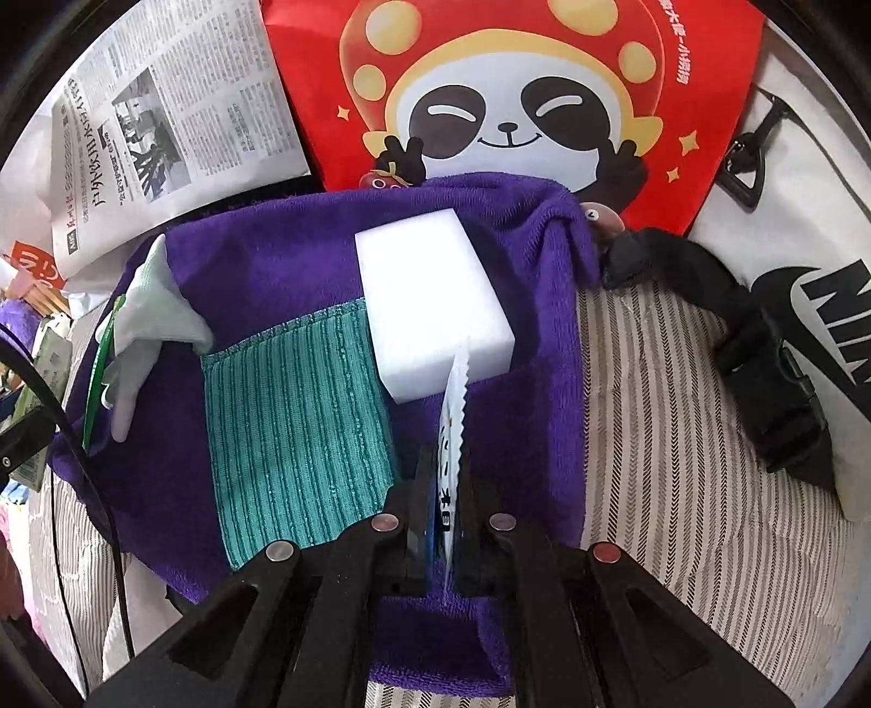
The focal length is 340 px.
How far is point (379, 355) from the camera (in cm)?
12.0
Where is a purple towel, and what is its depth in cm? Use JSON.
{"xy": [283, 262], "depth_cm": 18.7}
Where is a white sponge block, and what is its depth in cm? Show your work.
Location: (430, 311)
Opposite edges: (368, 322), (491, 285)
Size in pixels = √((491 - 368)² + (322 - 285)²) = 128 px
True size ≈ 5.0 cm
Distance from the camera = focal length · true size / size in pixels = 340 · 5.0 / 128 = 13.3 cm
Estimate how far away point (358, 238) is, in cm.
14.8
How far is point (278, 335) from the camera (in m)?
0.146
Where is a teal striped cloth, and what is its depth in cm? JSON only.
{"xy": [294, 431], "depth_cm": 12.2}
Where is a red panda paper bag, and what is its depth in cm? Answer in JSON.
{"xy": [517, 98], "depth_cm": 10.9}
